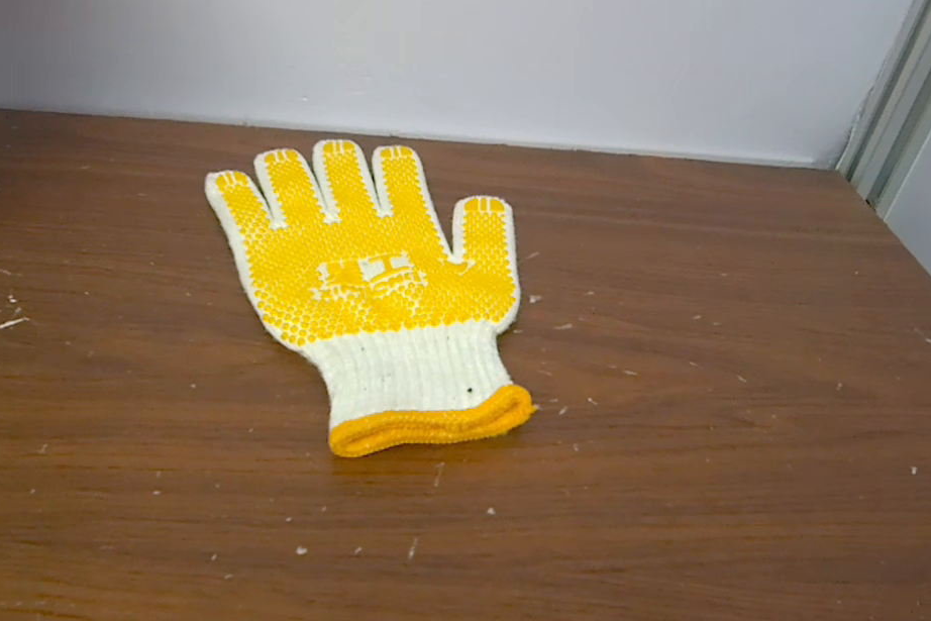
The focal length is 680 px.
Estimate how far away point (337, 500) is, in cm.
23.1
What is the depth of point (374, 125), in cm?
47.5
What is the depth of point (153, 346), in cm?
27.9
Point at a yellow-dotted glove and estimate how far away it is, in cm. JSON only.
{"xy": [395, 310], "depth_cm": 29.2}
